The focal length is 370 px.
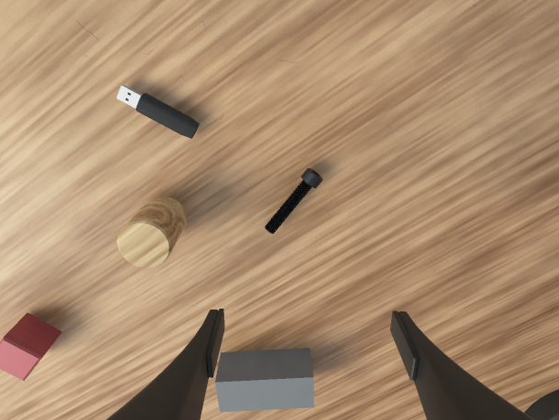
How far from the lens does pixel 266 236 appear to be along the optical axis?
25.0 cm

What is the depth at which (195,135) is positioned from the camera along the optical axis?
224 millimetres

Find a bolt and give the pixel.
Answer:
[295, 199]

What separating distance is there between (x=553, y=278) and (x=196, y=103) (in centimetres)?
27.6

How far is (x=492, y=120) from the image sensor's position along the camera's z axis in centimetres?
22.3

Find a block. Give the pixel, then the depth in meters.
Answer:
(264,380), 0.261 meters

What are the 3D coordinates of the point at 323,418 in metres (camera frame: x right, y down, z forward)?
(0.038, 0.179, 0.317)

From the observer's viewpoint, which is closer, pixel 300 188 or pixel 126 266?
pixel 300 188

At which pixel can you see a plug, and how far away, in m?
(159, 111), 0.208 m

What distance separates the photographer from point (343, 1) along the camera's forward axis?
0.649 feet

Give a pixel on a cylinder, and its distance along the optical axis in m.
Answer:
(152,232), 0.203 m

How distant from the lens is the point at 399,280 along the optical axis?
0.869 feet

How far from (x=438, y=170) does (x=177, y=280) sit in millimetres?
193

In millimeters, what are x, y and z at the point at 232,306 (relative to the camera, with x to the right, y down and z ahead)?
(-34, 71, 272)

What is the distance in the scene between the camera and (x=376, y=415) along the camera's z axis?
1.037 ft

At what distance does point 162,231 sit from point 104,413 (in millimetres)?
211

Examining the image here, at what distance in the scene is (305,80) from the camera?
0.698 ft

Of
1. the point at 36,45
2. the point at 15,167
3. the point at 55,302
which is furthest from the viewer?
the point at 55,302

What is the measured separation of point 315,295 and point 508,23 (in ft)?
0.673

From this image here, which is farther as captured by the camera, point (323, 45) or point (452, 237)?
point (452, 237)

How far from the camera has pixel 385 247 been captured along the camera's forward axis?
255 millimetres
